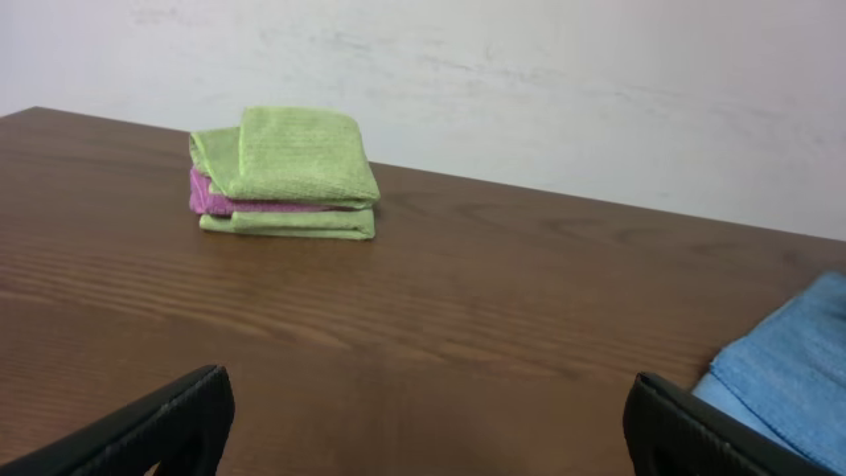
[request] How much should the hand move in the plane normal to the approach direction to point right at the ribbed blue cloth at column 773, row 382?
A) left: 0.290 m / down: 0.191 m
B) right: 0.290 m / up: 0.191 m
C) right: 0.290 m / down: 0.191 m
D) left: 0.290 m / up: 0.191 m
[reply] C
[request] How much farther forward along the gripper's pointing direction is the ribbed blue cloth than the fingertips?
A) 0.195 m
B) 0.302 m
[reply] A
